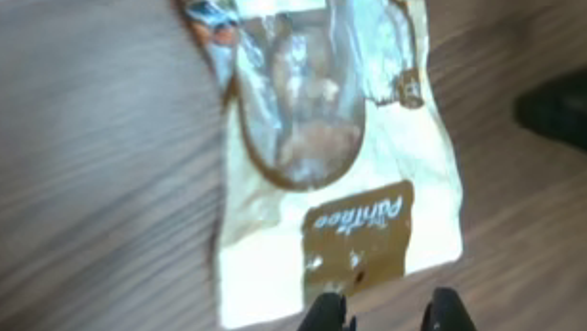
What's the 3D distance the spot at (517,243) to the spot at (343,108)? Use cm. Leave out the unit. 16.0
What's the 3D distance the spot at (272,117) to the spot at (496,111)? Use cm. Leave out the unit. 16.0
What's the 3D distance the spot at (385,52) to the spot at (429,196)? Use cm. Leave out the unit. 8.6
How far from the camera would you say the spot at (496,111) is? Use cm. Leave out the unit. 39.7
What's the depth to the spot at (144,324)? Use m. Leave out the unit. 0.325
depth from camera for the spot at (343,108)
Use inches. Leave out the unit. 13.2
